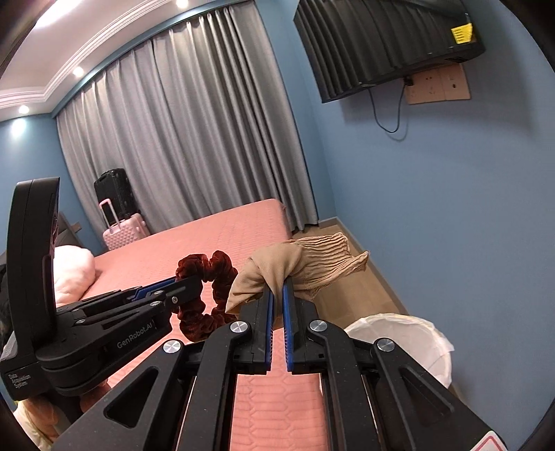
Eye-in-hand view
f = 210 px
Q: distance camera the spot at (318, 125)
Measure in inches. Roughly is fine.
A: 58
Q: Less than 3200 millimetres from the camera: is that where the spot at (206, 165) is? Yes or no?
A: Yes
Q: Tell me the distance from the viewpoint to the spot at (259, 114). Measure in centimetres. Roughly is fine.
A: 146
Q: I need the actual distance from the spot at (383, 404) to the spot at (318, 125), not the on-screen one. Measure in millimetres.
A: 1694
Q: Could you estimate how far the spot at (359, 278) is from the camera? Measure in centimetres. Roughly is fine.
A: 120
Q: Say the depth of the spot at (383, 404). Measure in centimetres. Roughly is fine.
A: 5
